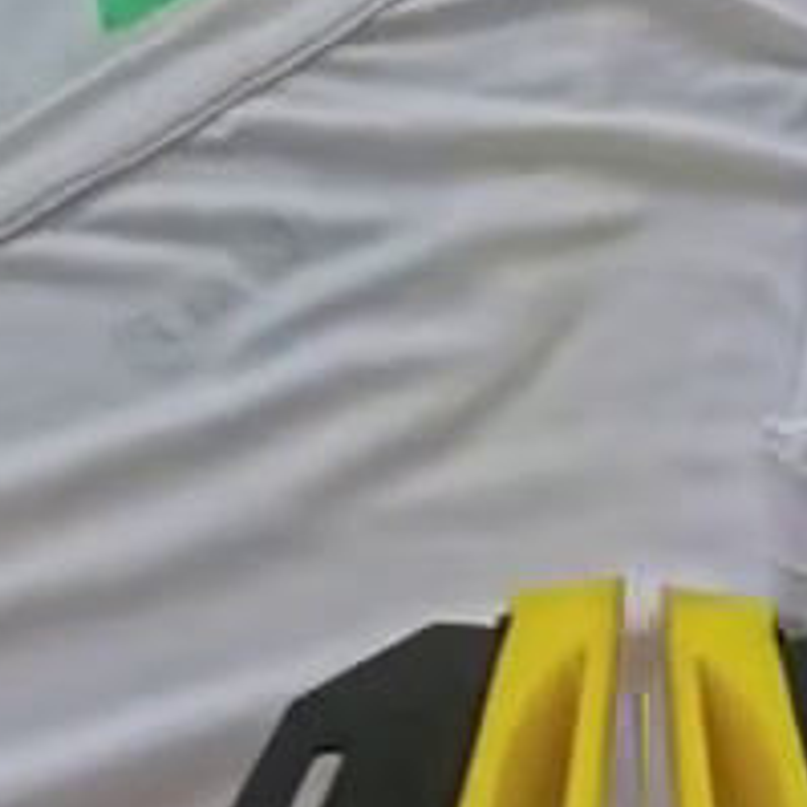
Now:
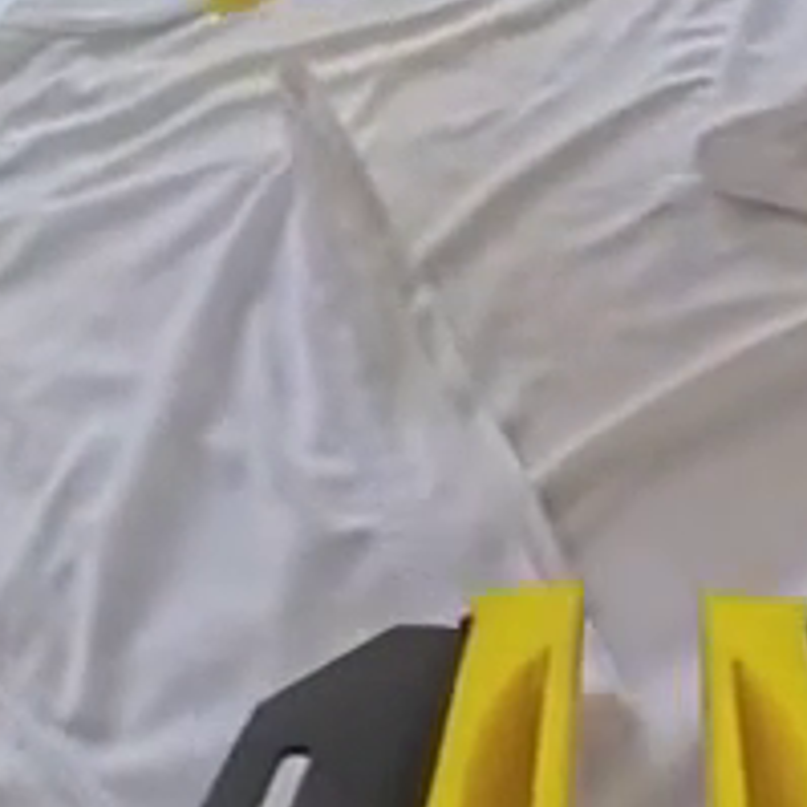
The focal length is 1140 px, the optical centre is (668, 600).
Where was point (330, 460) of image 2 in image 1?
out of view
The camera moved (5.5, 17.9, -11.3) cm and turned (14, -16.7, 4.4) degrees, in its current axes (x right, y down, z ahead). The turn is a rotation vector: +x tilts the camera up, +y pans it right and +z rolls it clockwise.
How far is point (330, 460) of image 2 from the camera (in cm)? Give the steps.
Match in image 1: out of view, so can't triangulate
Estimated depth ≈ 22.7 cm
